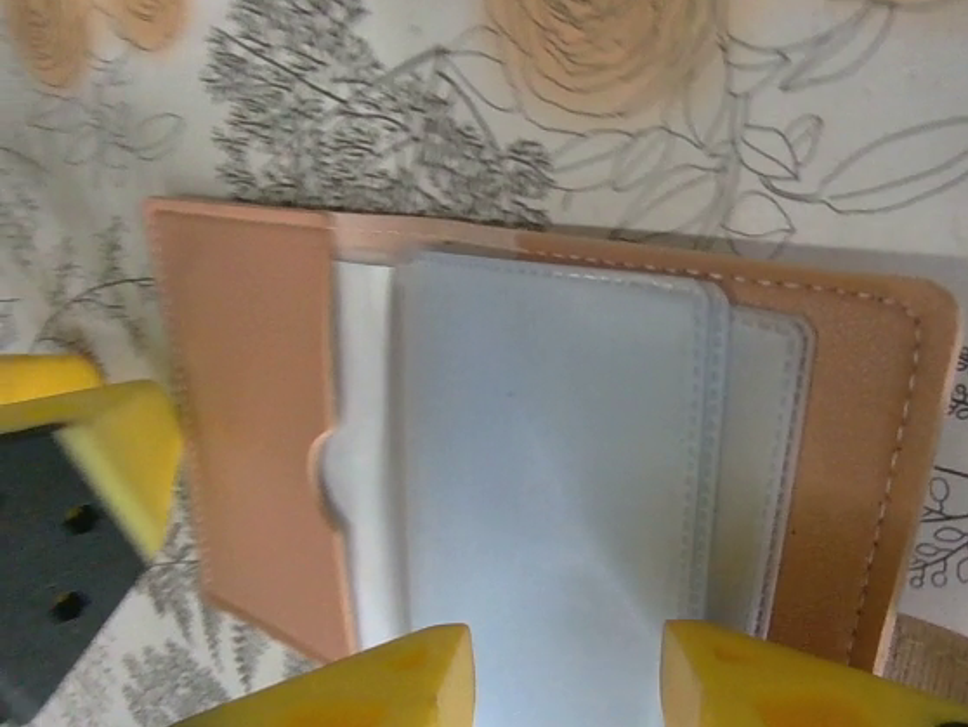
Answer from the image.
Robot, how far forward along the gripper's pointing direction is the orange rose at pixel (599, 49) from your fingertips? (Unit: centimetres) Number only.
3.8
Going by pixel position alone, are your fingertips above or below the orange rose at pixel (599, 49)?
below
